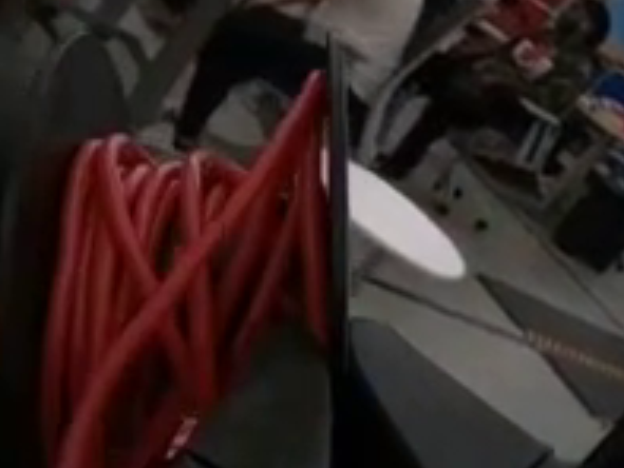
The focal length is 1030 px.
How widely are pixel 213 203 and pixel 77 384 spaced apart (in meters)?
0.026

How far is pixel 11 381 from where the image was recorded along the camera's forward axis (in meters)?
0.117

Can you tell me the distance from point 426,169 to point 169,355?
500.6cm

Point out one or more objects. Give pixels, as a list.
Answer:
- red wire (159, 298)

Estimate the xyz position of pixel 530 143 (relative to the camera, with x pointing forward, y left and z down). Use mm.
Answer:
(5337, -1101, -464)

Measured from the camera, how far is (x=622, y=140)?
5.393 metres

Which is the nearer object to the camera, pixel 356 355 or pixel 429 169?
pixel 356 355

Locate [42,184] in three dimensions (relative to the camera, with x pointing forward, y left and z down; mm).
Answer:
(126, 34, -6)

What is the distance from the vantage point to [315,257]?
0.112 metres

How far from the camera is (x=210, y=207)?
0.389ft

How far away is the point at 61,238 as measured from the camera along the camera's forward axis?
122mm

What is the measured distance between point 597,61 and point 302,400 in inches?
217.57

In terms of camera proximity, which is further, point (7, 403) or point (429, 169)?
point (429, 169)

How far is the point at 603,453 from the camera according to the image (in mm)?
1153

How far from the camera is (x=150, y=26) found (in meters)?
3.219

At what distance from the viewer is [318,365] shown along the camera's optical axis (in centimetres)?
9.1

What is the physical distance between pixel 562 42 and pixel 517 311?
1455 millimetres
